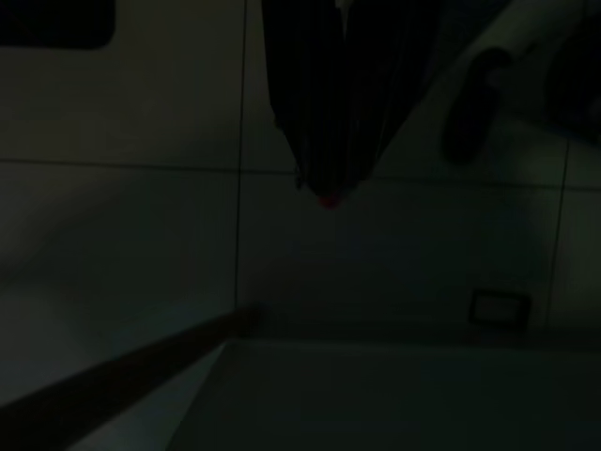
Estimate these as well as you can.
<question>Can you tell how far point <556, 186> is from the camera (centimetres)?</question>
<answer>Looks like 64.6 centimetres.</answer>
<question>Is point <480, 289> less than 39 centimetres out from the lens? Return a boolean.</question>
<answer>false</answer>
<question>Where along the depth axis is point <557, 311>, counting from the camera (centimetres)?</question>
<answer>66.7 centimetres, roughly.</answer>
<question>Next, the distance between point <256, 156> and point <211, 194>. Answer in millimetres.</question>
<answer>Roughly 107 millimetres.</answer>
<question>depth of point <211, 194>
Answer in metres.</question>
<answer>About 0.670 metres from the camera.</answer>
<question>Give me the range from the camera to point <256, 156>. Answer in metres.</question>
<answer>It's roughly 0.660 metres from the lens.</answer>
